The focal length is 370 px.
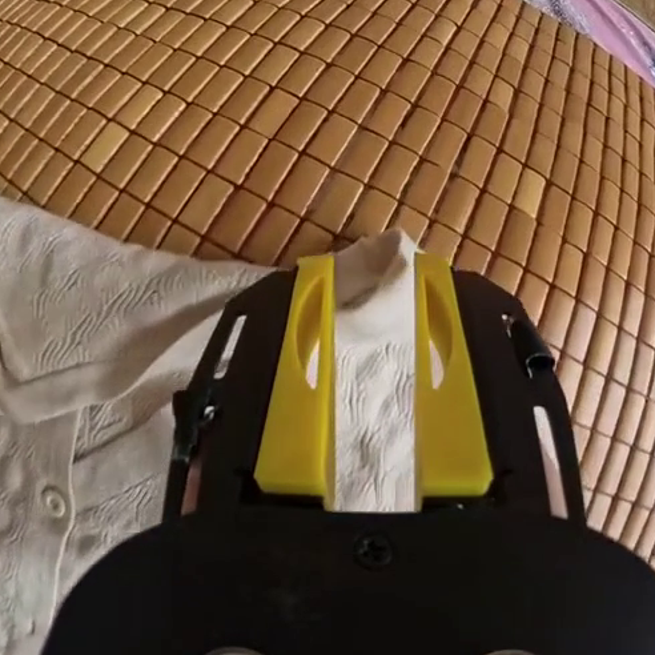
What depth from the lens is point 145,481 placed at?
191 mm

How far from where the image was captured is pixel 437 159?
9.03 inches

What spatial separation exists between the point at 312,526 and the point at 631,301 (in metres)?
0.297

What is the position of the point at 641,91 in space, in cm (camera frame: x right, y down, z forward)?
(34.4, -24.8, 25.9)

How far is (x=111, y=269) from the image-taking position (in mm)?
208

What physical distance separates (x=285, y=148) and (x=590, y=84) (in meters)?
0.309

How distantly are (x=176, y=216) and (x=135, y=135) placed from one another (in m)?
0.074

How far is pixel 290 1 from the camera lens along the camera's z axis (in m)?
0.240

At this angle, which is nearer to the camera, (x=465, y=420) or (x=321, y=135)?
(x=465, y=420)

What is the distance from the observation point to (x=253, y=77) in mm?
229

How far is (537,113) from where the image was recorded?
24.4cm

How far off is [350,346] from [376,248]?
2.30 inches

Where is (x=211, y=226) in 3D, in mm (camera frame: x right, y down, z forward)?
(-72, -58, 216)

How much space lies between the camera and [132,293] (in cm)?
20.8

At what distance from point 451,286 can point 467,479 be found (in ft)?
0.172

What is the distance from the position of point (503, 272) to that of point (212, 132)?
216 mm

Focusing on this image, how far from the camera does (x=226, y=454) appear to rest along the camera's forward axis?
0.070 m

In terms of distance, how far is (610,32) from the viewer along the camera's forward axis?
10.59 inches

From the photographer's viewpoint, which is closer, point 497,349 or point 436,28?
point 497,349

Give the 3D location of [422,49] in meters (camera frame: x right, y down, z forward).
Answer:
(0.073, -0.223, 0.240)

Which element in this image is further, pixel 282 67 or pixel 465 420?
pixel 282 67
